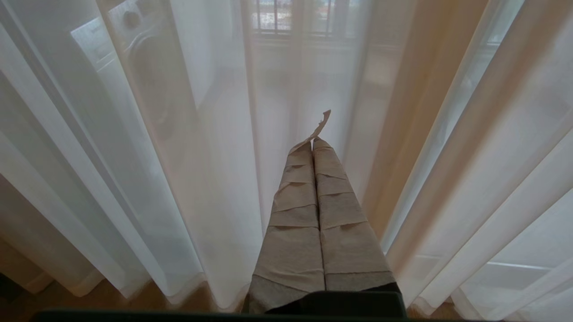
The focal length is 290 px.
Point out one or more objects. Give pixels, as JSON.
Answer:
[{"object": "sheer curtains", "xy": [201, 169]}, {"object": "washing machine", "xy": [143, 67]}]

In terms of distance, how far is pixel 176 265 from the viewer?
3.221ft

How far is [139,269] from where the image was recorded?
107.7 centimetres
